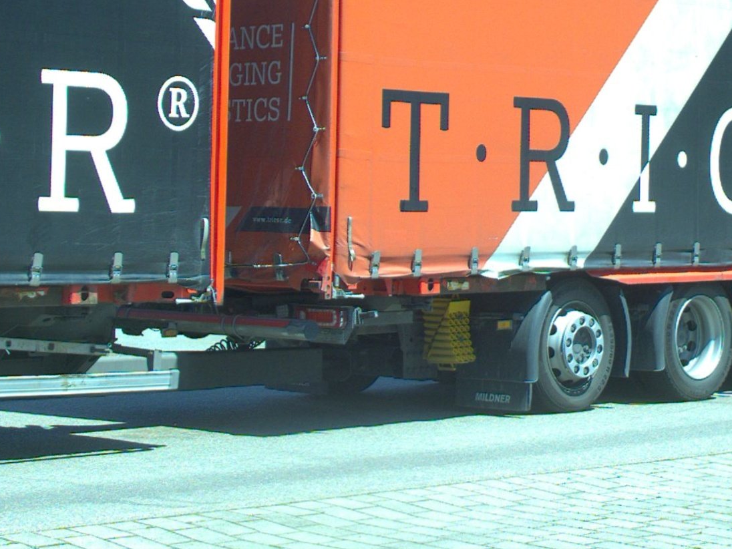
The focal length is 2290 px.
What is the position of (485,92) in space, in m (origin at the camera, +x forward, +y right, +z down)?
(14.08, 0.74, -1.11)

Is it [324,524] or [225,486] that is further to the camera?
[225,486]

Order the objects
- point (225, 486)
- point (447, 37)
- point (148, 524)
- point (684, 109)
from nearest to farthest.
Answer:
point (148, 524) → point (225, 486) → point (447, 37) → point (684, 109)

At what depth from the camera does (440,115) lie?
13.8 metres

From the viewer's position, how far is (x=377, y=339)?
1508 centimetres

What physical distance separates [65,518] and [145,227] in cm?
250

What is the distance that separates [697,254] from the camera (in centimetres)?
1578

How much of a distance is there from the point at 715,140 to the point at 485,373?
2.58 meters

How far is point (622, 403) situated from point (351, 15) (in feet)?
13.6

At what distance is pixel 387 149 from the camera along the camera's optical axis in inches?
530

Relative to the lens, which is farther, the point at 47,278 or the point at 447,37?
the point at 447,37

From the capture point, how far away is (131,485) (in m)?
11.2

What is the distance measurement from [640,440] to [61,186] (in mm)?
3915

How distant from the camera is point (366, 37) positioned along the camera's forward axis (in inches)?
525

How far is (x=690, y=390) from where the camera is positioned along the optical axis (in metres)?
15.8

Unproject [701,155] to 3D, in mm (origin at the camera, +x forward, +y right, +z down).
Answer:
(15655, 2307, -812)

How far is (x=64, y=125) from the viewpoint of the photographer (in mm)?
11790

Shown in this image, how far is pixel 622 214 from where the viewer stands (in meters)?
15.1

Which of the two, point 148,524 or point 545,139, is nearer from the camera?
point 148,524

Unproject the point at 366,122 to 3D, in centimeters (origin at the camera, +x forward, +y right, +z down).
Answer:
(1336, 0, -88)

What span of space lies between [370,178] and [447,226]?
29.8 inches

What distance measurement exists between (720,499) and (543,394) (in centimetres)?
457

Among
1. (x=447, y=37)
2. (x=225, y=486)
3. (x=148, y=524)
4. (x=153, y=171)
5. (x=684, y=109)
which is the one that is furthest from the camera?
(x=684, y=109)
